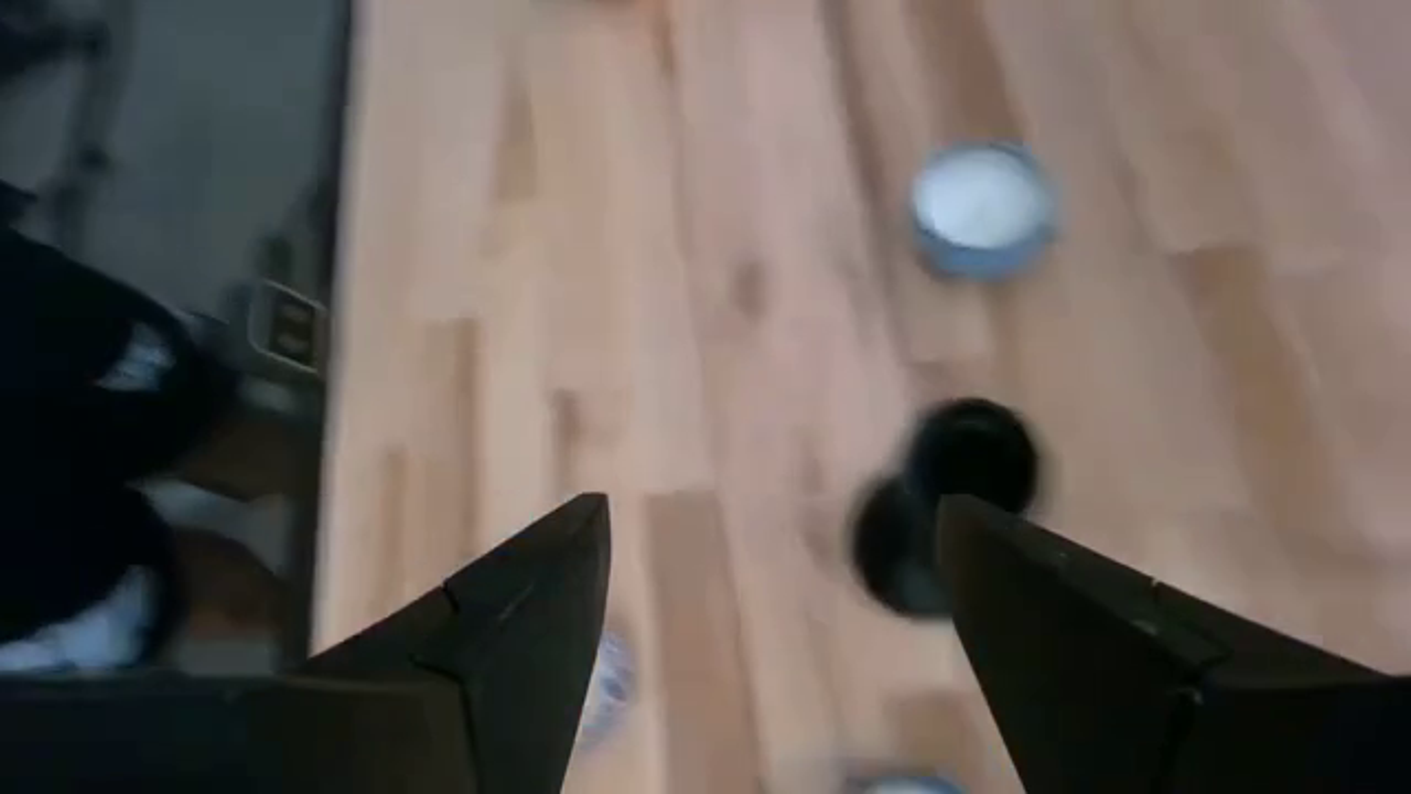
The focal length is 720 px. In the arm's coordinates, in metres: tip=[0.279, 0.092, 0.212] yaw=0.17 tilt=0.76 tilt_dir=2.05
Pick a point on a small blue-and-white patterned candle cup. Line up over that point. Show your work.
Small blue-and-white patterned candle cup: pixel (982, 188)
Going straight down, the gripper lands at: (891, 618)
Error right in the image ≈ 0.059 m
Error up in the image ≈ 0.191 m
Image right, in the arm's axes = (cos(yaw), sin(yaw)) = (cos(0.17), sin(0.17)) = (0.986, 0.169)
Image up, in the arm's axes = (-sin(yaw), cos(yaw)) = (-0.169, 0.986)
Move = error right * image right + error up * image up = 0.059 * (0.986, 0.169) + 0.191 * (-0.169, 0.986) = (0.026, 0.198) m
Goal = tip + move = (0.279, 0.092) + (0.026, 0.198) = (0.305, 0.290) m
Length of the move = sqrt(0.026^2 + 0.198^2) = 0.200 m
Lined up before the move (within 0.02 m)? 0.200 >= 0.02, so no
